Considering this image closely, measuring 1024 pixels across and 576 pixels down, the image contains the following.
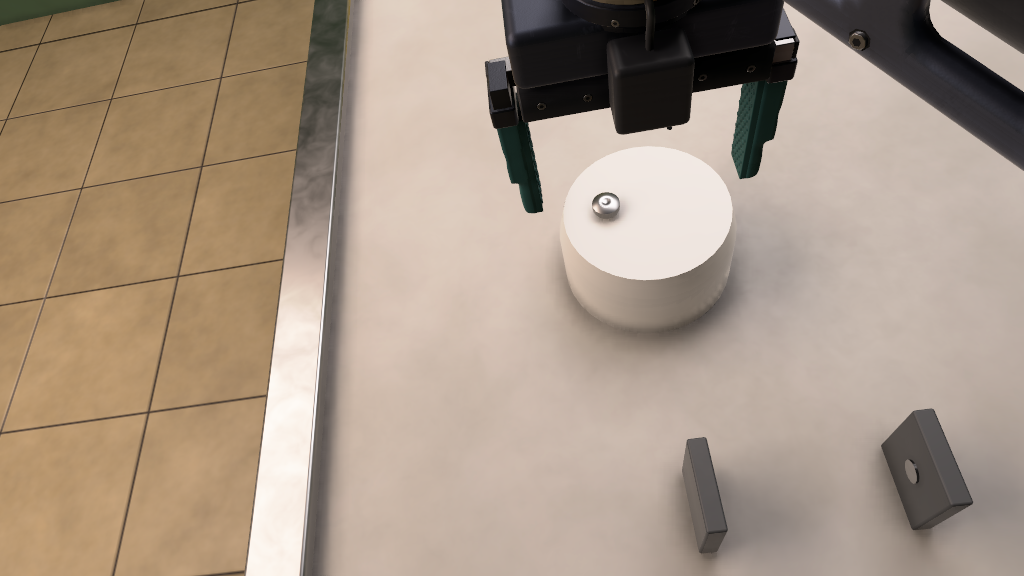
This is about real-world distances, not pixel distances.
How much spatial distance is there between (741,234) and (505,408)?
0.472m

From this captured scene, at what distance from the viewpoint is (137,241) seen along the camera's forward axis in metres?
2.466

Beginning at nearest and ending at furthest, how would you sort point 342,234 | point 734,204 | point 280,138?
point 734,204
point 342,234
point 280,138

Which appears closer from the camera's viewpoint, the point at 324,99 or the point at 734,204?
the point at 734,204

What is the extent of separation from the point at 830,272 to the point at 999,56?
1.824 feet

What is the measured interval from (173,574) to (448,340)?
128.3cm

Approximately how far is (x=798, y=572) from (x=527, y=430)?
39.1 cm

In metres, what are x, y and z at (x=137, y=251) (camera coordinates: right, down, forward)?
(-1.347, -0.131, 2.441)

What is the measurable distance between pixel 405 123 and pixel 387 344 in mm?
491

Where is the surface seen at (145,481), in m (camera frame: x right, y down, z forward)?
(-1.064, 0.562, 1.970)

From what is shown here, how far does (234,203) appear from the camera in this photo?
8.145 feet

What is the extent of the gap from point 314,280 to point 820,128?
91.1cm

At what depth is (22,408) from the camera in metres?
2.174

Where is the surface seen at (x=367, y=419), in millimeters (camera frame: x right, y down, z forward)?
(-221, 201, 1040)

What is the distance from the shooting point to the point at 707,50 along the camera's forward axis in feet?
0.928

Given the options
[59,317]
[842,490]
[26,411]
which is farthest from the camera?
[59,317]

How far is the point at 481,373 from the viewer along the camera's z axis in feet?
3.436

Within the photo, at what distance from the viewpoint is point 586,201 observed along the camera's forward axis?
1.007 m

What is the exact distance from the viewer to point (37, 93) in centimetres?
303.6

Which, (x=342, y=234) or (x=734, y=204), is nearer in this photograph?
(x=734, y=204)

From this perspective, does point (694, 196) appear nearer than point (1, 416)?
Yes

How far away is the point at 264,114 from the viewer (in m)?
2.707

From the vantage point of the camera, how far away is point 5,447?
2.110 m
